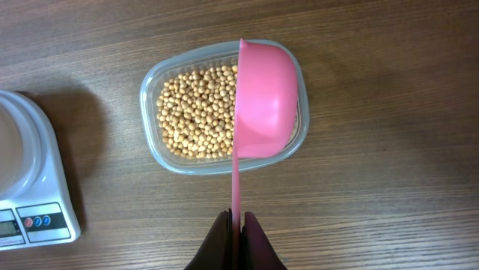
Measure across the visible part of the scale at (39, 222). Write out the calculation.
Real size ≈ 19.1 cm
Edges: (40, 109), (40, 245)
Size in the image = 245 − 109 = 136 px
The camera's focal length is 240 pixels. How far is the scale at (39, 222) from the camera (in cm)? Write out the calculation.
Distance = focal length × real size ÷ size in the image = 240 × 19.1 ÷ 136 = 33.7 cm
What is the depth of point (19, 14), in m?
0.33
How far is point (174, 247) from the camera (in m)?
0.33
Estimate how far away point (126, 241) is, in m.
0.34
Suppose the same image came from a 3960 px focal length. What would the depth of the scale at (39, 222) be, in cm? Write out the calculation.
Distance = focal length × real size ÷ size in the image = 3960 × 19.1 ÷ 136 = 556.1 cm
